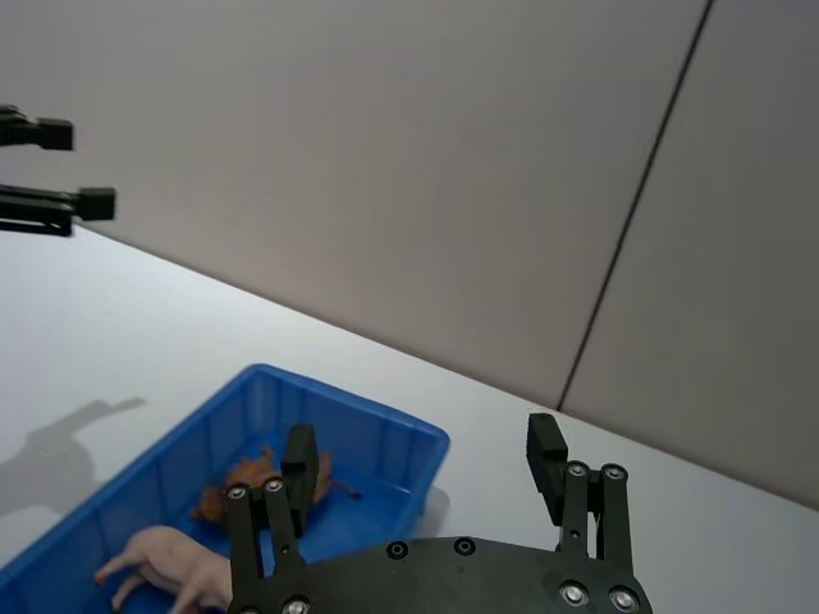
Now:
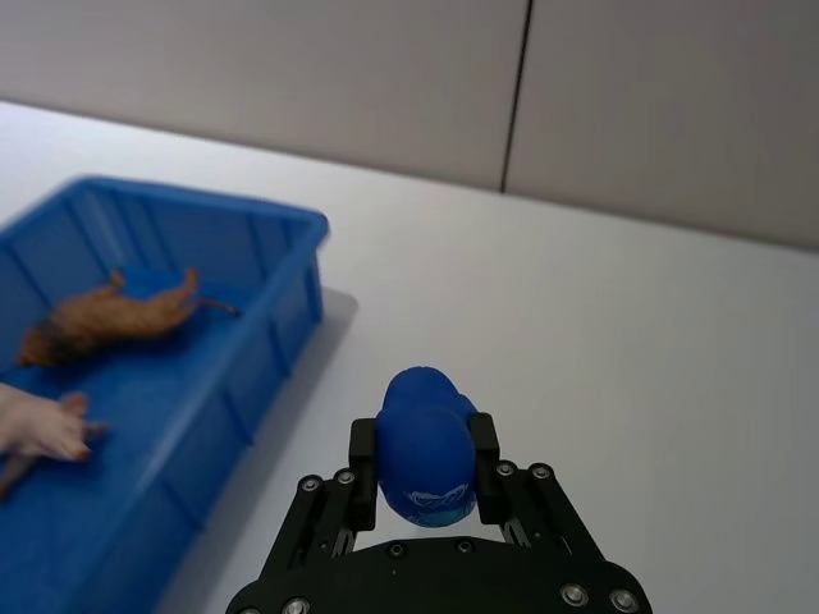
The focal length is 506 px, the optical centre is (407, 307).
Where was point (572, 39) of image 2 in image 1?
[636, 316]
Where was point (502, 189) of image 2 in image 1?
[558, 408]
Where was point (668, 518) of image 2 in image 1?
out of view
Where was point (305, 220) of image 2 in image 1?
[433, 436]
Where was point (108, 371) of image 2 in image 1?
hidden
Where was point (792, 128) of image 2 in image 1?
[803, 413]
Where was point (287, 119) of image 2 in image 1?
[390, 319]
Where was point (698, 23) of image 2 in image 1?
[732, 328]
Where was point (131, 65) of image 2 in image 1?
[272, 254]
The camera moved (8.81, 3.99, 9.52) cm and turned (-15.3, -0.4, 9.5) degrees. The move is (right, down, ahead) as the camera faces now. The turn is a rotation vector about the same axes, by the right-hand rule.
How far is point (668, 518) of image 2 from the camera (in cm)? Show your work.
In image 1: out of view, so can't triangulate
Estimated depth ≈ 24.1 cm
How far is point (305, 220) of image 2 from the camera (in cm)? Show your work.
In image 1: (433, 436)
Lens distortion: small
With the camera's turn undone = (433, 436) rotated by (15.3, 0.4, -9.5) degrees = (445, 293)
Shift in x = 445 − 305 = 140 px
Pixels from centre = 445 − 407 = 38 px
Depth = (focal length × move right − pixels from centre × move ahead) / shift = (506 × 8.81 − 38 × 9.52) / 140 = (4457.86 − 361.76) / 140 = 4096.1 / 140 = 29.3 cm
